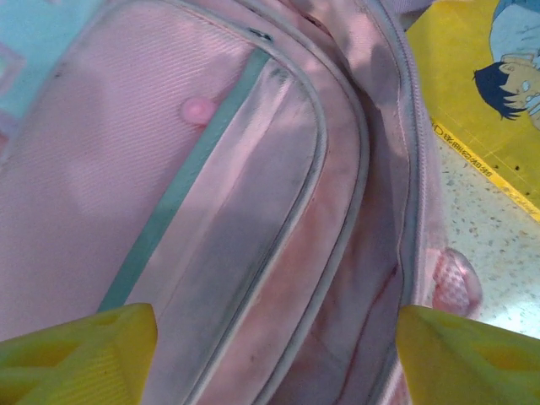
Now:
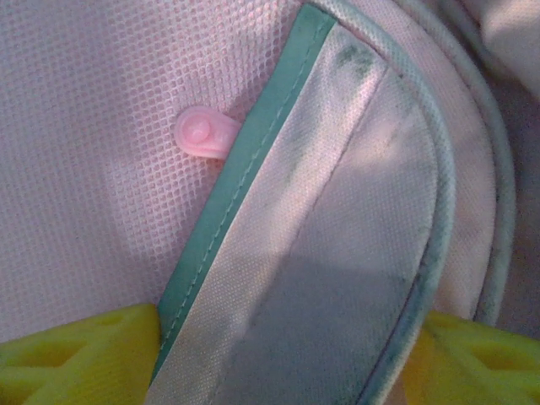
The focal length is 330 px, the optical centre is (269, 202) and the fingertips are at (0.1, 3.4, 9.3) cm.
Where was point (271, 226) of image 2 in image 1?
[230, 158]
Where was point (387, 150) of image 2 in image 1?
[293, 119]
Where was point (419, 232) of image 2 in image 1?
[307, 159]
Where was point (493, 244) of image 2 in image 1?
[357, 177]
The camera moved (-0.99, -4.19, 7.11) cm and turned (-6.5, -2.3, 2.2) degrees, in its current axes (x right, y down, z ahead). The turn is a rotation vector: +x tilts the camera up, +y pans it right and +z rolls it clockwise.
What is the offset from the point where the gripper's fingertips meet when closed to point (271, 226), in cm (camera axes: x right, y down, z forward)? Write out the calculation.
In image 1: (230, 158)
Lens distortion: small
Corrected for the turn = (230, 158) rotated by (6.5, 2.3, -2.2) degrees = (240, 121)
Disparity in y = 121 - 226 = -105 px
Pixels from centre = 121 - 202 = -81 px
Depth = (focal length * move down - pixels from centre * move ahead) / disparity = (330 * (-4.19) - (-81) * 7.11) / (-105) = (-1382.7 - (-575.91)) / (-105) = -806.79 / (-105) = 7.7 cm
Right of the camera = (x - centre x) * depth / focal length = (271 - 269) * 7.7 / 330 = 0.0 cm
Down from the camera = (y - centre y) * depth / focal length = (226 - 202) * 7.7 / 330 = 0.6 cm
Offset = (right, down, depth) - fingertips = (0.0, 0.6, 7.7) - (0.1, 3.4, 9.3) = (-0.1, -2.8, -1.6) cm
Is that point where the fingertips would close? no
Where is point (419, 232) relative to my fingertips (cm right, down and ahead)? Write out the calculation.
In image 1: (307, 159)
Lens distortion: small
Corrected for the turn = (307, 159) rotated by (6.5, 2.3, -2.2) degrees = (319, 118)
Disparity in y = 118 - 232 = -114 px
Pixels from centre = 118 - 202 = -84 px
Depth = (focal length * move down - pixels from centre * move ahead) / disparity = (330 * (-4.19) - (-84) * 7.11) / (-114) = (-1382.7 - (-597.24)) / (-114) = -785.46 / (-114) = 6.9 cm
Right of the camera = (x - centre x) * depth / focal length = (419 - 269) * 6.9 / 330 = 3.1 cm
Down from the camera = (y - centre y) * depth / focal length = (232 - 202) * 6.9 / 330 = 0.6 cm
Offset = (right, down, depth) - fingertips = (3.1, 0.6, 6.9) - (0.1, 3.4, 9.3) = (3.0, -2.8, -2.4) cm
Is that point where the fingertips would close? no
